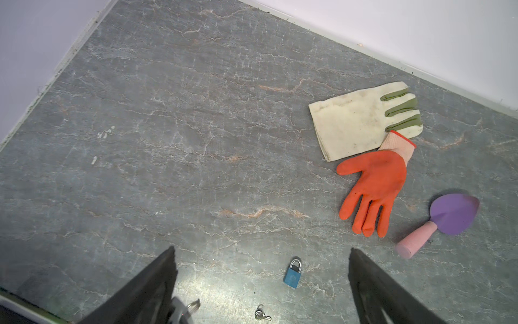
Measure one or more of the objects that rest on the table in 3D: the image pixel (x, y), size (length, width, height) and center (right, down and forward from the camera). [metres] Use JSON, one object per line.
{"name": "orange rubber glove", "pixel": [383, 170], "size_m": [0.214, 0.127, 0.023], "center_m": [0.228, 0.027, 0.373]}
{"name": "purple garden trowel", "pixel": [451, 213], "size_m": [0.213, 0.070, 0.038], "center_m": [0.348, 0.108, 0.355]}
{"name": "white and green glove", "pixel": [357, 122], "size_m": [0.247, 0.128, 0.018], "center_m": [0.244, -0.092, 0.403]}

